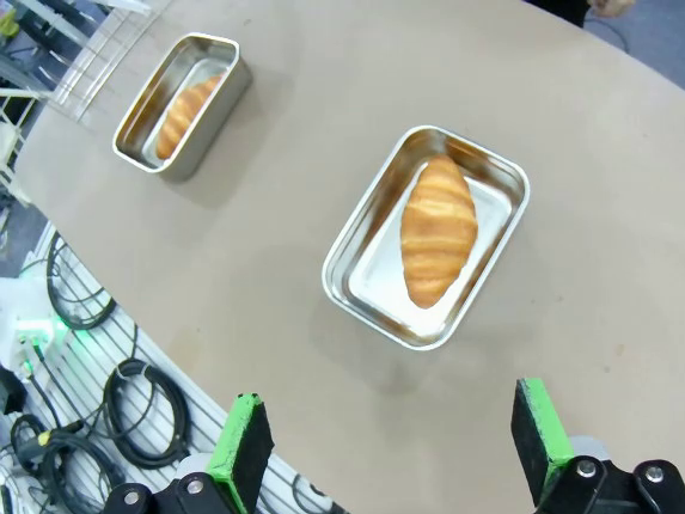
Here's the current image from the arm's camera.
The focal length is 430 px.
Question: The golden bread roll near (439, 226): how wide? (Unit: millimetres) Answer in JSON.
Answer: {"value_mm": 67}

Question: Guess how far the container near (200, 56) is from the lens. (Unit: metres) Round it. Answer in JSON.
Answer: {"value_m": 0.49}

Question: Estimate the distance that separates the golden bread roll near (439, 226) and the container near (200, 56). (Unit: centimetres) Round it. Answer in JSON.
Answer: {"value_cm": 41}

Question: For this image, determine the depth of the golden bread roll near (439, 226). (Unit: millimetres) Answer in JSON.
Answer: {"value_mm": 371}

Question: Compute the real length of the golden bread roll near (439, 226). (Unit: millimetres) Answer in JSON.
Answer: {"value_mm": 122}

